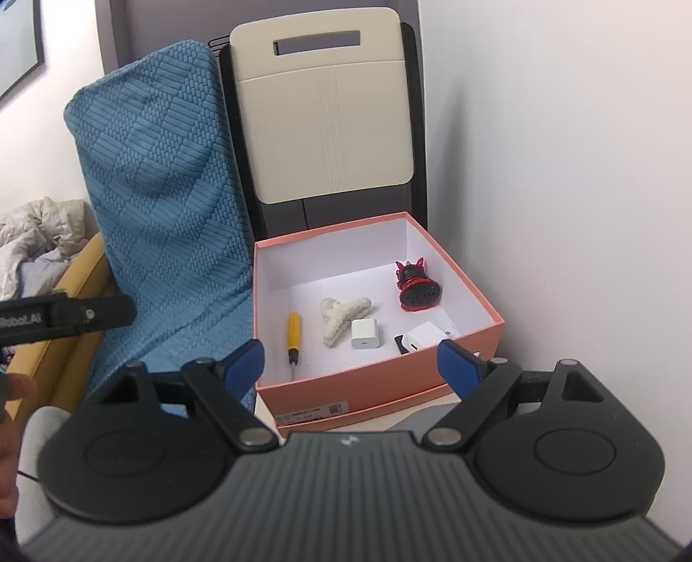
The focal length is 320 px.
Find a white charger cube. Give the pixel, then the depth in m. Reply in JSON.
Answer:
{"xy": [364, 334], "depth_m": 0.478}

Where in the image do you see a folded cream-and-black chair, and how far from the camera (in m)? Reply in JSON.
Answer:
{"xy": [325, 125], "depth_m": 0.475}

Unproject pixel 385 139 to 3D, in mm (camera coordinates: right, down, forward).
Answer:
(55, -224, 502)

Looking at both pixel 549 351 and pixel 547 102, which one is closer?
pixel 547 102

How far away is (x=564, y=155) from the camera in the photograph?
1.222 feet

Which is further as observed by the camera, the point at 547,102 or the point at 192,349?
the point at 192,349

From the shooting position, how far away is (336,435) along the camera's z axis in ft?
0.19

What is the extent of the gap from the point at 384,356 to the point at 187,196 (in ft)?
1.42

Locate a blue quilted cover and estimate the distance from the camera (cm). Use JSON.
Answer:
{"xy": [159, 208], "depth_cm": 50.8}

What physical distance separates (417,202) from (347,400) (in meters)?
0.40

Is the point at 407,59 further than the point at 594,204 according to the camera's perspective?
Yes

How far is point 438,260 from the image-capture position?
499mm

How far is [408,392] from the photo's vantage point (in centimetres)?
38.7

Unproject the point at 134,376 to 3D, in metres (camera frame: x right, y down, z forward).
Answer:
(-0.061, 0.029, 0.071)

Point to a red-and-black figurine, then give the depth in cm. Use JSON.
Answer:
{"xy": [416, 288], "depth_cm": 48.7}

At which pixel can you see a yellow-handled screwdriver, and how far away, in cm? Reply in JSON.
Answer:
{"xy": [294, 334], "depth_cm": 48.3}

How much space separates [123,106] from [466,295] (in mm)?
663

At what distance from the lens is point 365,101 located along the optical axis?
0.46 m

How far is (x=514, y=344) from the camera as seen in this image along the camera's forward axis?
0.57 metres

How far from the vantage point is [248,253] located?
0.58 m

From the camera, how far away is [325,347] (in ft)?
1.61

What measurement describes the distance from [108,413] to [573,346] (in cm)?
55.2
